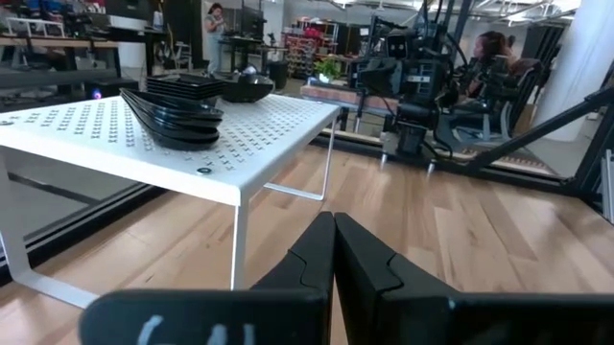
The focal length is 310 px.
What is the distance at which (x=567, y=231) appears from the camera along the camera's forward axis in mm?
527

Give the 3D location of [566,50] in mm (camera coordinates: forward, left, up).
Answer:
(2573, -2152, 1049)

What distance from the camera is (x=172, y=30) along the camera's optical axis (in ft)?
11.49

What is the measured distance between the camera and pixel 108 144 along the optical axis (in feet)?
0.74

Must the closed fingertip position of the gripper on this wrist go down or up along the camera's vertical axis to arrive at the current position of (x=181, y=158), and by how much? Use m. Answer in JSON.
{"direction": "up", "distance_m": 0.031}

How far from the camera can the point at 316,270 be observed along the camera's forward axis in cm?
6.5

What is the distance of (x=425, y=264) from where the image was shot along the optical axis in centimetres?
40.3

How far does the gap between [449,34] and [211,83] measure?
51.1cm

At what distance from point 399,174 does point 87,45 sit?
140.80 inches

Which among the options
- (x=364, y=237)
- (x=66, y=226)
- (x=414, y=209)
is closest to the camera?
(x=364, y=237)

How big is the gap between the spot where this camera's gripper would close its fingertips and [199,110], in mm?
172

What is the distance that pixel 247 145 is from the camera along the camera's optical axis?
0.867 ft

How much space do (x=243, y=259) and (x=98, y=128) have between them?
16.5cm

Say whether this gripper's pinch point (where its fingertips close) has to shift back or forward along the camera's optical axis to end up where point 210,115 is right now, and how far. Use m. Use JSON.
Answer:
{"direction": "forward", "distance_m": 0.124}

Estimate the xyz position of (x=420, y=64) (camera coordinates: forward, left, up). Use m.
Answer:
(0.555, -0.200, 0.199)

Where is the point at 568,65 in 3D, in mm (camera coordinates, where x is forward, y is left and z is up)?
(2567, -2163, 919)

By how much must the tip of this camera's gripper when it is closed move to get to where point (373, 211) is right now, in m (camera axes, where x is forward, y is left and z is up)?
(0.408, -0.097, -0.040)

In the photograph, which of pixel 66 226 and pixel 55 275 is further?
pixel 66 226

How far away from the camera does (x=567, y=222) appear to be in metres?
0.56

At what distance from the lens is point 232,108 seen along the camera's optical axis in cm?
37.1

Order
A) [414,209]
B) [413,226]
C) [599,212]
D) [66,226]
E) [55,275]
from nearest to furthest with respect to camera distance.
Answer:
[55,275]
[66,226]
[413,226]
[414,209]
[599,212]

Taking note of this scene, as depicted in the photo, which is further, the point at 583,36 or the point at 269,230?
the point at 583,36

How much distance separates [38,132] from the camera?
0.23 m

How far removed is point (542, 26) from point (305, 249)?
3.50 meters

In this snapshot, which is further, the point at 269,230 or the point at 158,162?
the point at 269,230

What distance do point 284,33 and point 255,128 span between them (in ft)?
12.12

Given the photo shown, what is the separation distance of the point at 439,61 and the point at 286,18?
3447 mm
